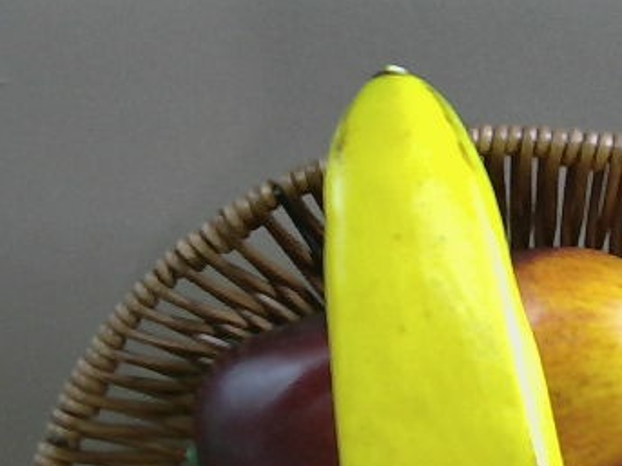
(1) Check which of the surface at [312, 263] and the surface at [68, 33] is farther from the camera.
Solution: surface at [68, 33]
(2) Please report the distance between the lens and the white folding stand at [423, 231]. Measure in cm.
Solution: no white folding stand in view
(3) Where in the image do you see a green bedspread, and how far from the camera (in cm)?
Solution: can't see any green bedspread
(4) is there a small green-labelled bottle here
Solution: no
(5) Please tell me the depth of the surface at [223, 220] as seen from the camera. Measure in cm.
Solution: 20.2
